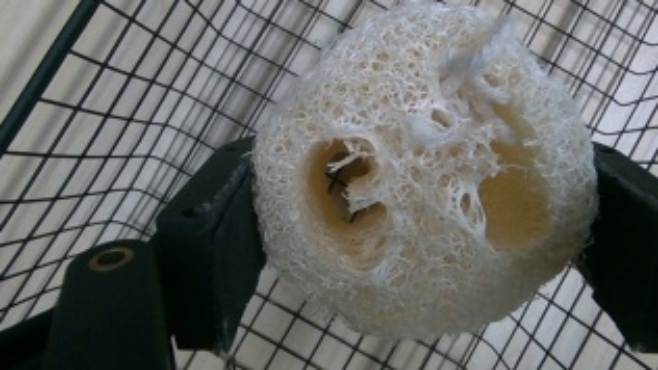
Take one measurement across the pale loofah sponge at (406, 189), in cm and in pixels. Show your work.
True size ≈ 5.5 cm
Endpoints: (294, 282), (545, 76)
Apparent size = √((545 − 294)² + (282 − 76)²) = 325 px
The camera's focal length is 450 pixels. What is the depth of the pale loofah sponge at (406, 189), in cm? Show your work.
Distance from the camera = focal length × true size ÷ apparent size = 450 × 5.5 ÷ 325 = 7.6 cm
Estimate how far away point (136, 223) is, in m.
0.166
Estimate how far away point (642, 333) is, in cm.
7.1
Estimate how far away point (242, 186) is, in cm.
7.7
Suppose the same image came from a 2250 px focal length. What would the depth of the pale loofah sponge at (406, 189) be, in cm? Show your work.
Distance from the camera = focal length × true size ÷ apparent size = 2250 × 5.5 ÷ 325 = 38.1 cm
